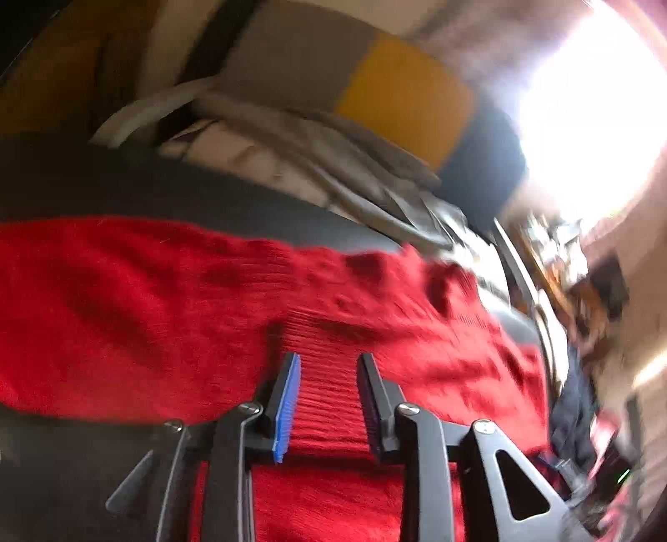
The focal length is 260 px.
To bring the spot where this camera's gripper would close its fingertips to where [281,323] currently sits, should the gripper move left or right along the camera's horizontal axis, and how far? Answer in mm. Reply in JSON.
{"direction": "left", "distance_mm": 33}

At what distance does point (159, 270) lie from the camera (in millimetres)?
161

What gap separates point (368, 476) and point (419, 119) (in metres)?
0.837

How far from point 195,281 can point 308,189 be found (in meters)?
0.387

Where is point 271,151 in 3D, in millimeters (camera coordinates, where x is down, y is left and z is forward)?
(-297, 124, 486)

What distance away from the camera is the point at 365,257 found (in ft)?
0.795

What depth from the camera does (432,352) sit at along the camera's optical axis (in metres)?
0.222

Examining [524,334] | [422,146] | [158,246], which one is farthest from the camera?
[422,146]

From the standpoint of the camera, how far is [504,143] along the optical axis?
0.647 m

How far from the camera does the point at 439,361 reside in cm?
21.8

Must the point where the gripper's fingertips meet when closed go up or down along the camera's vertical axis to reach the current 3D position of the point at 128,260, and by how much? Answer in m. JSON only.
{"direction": "up", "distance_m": 0.057}

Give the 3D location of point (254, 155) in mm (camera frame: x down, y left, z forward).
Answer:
(-276, 153, 463)

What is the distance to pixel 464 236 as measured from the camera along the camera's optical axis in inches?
26.72

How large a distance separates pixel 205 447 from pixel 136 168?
31.3 centimetres

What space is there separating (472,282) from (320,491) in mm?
309

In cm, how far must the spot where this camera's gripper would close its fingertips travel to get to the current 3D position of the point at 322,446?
6.4

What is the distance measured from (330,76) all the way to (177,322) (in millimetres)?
738

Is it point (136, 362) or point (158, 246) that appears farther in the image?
point (158, 246)

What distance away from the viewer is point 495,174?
72.4 cm

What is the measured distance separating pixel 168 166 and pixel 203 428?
0.994ft

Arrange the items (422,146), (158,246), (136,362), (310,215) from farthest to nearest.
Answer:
1. (422,146)
2. (310,215)
3. (158,246)
4. (136,362)

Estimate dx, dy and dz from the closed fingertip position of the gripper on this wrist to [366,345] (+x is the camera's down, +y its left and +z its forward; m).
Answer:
(0.009, -0.029, 0.063)

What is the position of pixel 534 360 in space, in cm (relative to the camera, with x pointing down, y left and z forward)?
(11.5, -33.2, 30.2)

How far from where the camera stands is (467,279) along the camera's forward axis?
0.998 feet

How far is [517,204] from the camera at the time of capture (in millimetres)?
1045

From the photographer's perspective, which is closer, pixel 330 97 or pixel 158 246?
pixel 158 246
